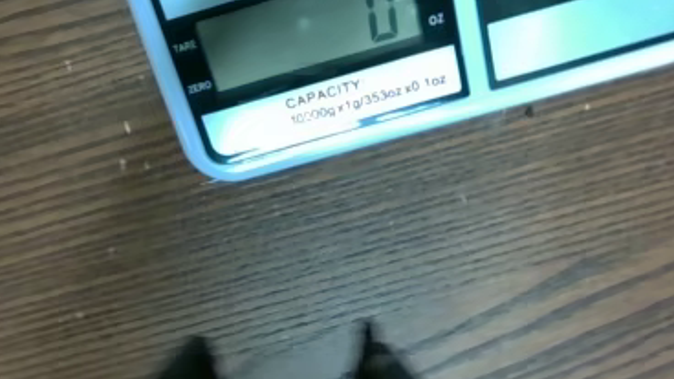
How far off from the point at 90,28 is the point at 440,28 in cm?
9.1

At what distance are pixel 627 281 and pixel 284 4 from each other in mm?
136

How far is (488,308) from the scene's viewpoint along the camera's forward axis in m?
0.19

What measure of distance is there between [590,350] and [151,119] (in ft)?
0.51

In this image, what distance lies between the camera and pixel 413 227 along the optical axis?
180mm

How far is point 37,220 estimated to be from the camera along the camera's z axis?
0.17 meters

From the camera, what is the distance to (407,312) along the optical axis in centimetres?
18.9

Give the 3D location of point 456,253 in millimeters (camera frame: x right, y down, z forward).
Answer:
(36, 19, 184)

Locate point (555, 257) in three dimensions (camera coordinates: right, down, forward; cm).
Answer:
(6.6, 2.0, 18.7)

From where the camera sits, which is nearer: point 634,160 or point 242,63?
point 242,63

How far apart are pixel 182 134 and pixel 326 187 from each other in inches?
1.79

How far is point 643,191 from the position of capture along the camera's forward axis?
18.2 centimetres

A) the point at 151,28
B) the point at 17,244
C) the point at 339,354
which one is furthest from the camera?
the point at 339,354

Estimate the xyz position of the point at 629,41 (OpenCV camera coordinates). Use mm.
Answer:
(73, -37, 151)

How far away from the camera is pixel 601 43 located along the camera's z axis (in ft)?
0.49

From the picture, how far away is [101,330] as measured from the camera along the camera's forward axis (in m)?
0.18

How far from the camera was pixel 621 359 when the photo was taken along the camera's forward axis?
7.91 inches

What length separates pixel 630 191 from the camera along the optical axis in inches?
7.16

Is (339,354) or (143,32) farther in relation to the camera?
(339,354)

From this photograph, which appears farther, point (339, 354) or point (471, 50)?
point (339, 354)

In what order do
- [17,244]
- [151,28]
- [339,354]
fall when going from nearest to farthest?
[151,28], [17,244], [339,354]

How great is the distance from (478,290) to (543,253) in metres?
0.02
